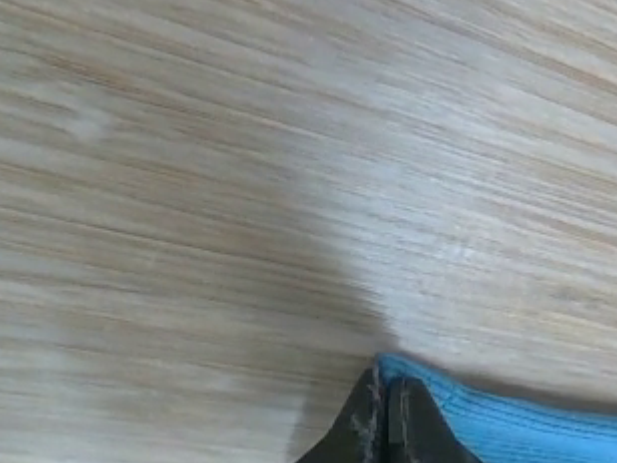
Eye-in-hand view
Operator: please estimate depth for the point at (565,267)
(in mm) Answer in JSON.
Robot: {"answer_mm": 150}
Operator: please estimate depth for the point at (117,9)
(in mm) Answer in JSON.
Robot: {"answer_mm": 117}
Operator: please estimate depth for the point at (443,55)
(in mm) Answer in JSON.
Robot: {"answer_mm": 129}
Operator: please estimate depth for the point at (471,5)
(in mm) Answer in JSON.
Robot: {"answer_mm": 127}
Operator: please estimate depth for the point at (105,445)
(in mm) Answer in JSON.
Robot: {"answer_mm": 144}
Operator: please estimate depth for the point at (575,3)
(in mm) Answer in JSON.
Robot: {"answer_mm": 130}
